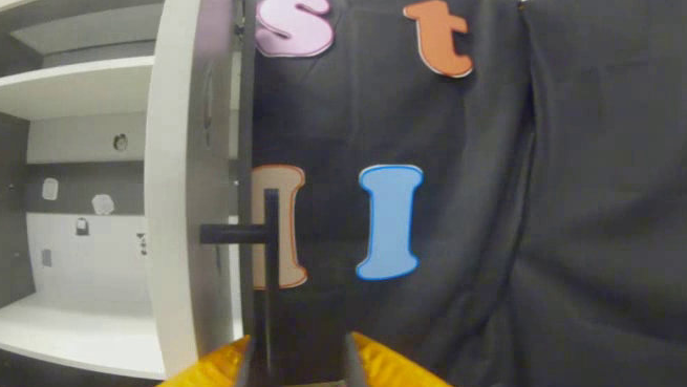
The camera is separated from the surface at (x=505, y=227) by 43.5 centimetres.
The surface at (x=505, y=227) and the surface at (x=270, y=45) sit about 40.9 centimetres from each other.
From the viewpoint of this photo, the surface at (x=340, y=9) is 37.2 centimetres away.
